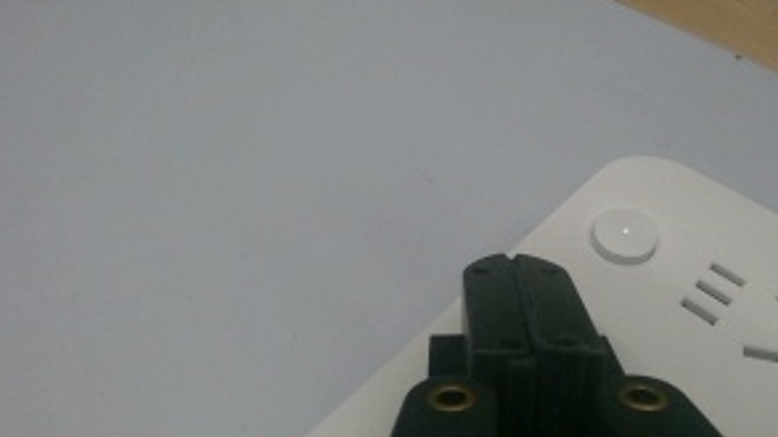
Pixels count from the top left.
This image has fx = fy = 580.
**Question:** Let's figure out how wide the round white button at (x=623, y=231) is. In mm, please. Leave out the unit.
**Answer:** 15

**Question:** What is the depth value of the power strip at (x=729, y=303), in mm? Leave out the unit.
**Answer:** 120

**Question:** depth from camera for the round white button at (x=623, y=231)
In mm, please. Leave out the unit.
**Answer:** 129

